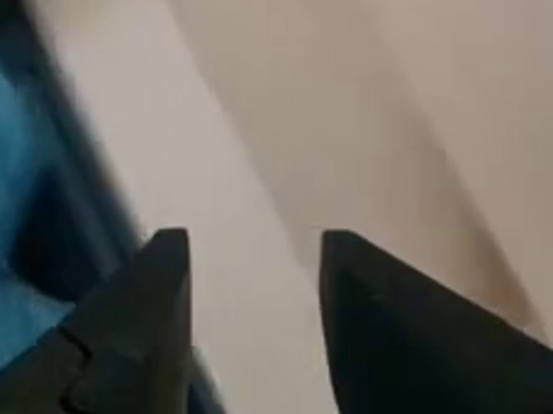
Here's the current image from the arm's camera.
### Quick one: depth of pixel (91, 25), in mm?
231 millimetres.

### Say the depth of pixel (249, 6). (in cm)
21 centimetres.

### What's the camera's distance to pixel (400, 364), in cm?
8 centimetres.

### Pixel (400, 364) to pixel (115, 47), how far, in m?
0.17 metres.

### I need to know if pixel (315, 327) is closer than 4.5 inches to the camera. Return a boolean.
False

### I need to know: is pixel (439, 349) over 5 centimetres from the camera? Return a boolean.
True

